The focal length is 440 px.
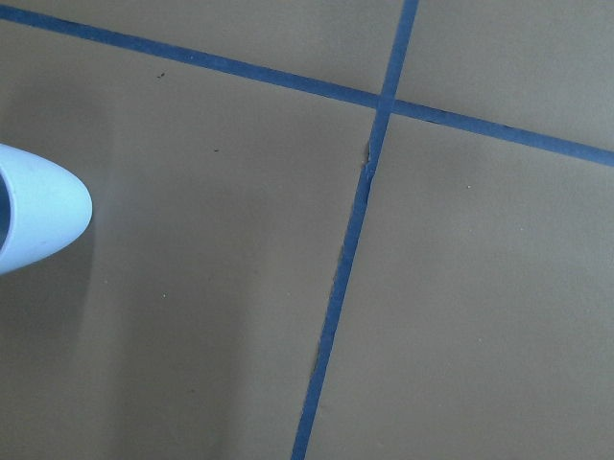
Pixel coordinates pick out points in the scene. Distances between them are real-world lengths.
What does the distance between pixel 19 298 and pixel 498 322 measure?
1.154ft

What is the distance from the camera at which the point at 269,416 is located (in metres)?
0.33

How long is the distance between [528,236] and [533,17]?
0.511 ft

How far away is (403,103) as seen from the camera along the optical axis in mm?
317

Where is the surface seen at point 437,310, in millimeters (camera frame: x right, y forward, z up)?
(95, 326, -60)

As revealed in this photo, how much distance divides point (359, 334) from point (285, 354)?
56 mm

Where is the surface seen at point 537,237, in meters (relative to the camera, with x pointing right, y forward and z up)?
(0.167, 0.323, -0.006)

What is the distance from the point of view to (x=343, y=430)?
0.33 meters

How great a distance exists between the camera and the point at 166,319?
32.5cm

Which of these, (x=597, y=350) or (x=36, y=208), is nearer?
(x=36, y=208)

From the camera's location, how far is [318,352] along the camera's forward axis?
1.074 ft

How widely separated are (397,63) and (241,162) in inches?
5.18

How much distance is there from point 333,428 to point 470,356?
11.5 cm

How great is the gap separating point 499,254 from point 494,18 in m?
0.17

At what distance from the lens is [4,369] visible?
1.072 ft

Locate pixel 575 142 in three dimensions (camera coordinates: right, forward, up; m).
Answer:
(0.192, 0.319, 0.062)

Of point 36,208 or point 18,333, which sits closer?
point 36,208

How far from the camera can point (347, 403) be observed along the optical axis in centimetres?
33.0

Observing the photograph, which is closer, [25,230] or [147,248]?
[25,230]

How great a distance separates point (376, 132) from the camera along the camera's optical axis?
0.32m

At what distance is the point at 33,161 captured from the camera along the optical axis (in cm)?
25.4
